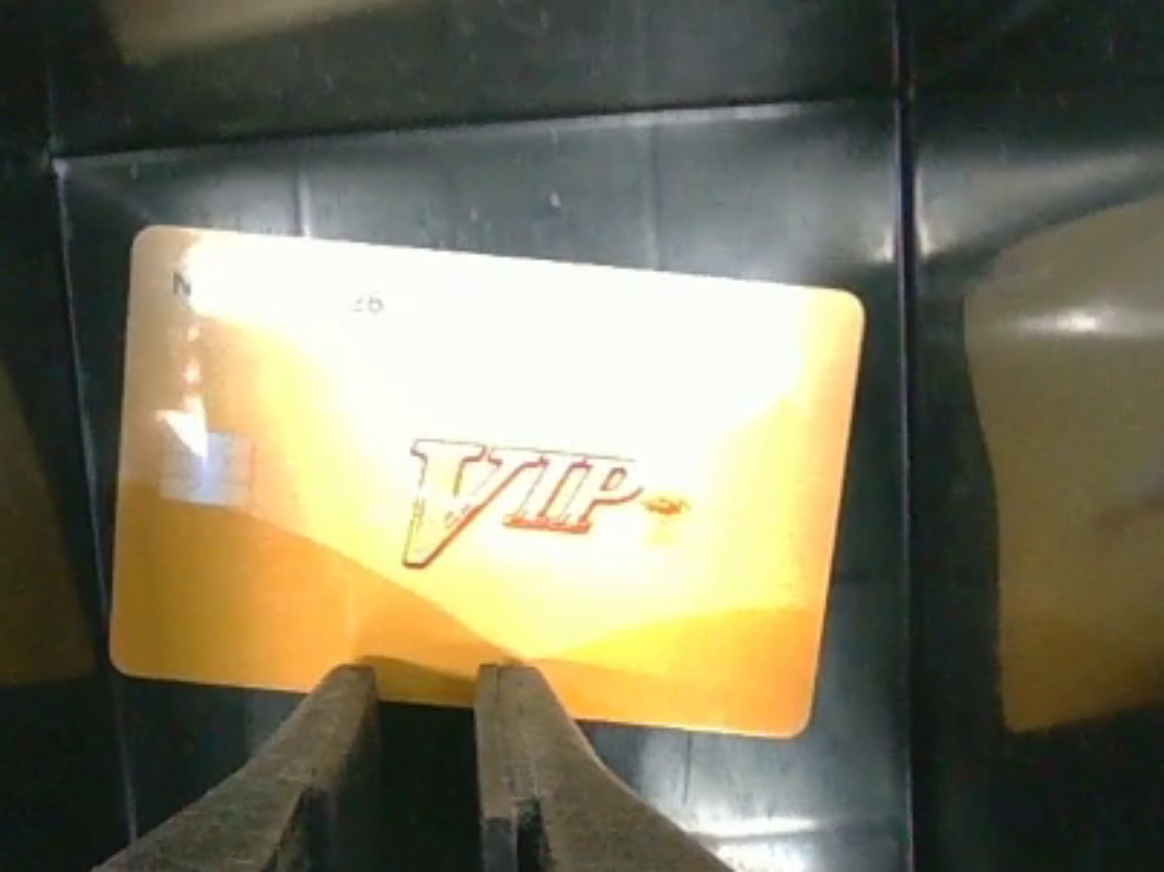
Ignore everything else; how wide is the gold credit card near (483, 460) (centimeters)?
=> around 5.3 cm
